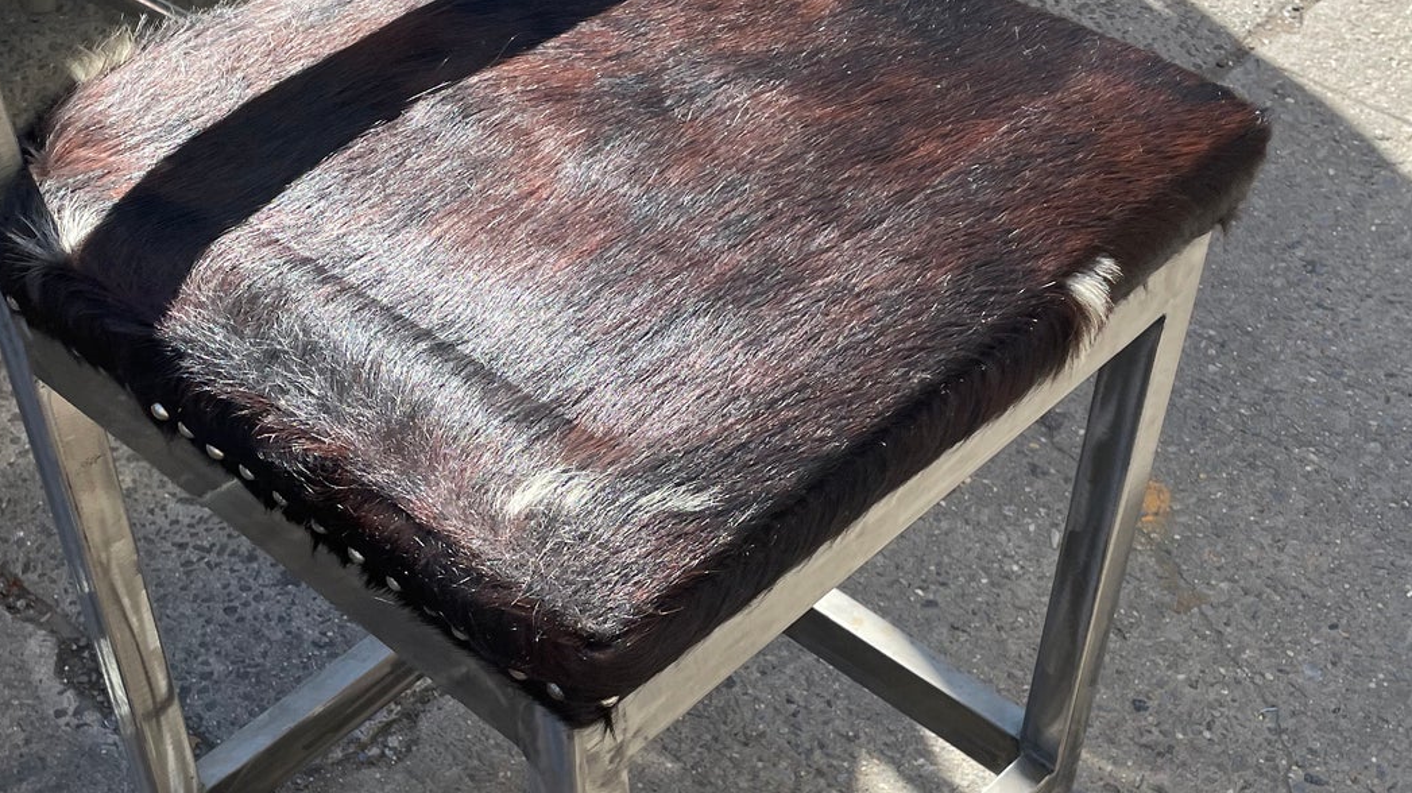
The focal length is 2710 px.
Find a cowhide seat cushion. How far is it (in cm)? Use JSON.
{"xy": [603, 238], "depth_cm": 118.0}
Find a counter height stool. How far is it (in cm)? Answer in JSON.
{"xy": [550, 310], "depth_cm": 115.1}
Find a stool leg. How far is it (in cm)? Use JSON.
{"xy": [1091, 577], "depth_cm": 144.8}
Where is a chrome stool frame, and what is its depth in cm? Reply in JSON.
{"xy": [82, 414], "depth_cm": 131.4}
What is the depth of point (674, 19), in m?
1.293
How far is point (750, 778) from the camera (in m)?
1.736
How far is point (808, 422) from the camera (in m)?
1.109
